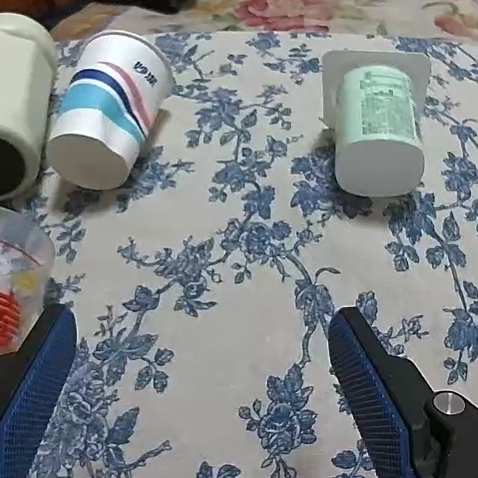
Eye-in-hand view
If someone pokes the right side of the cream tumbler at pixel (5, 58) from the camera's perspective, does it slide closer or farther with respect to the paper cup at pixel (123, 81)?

farther

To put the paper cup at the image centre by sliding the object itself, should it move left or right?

right

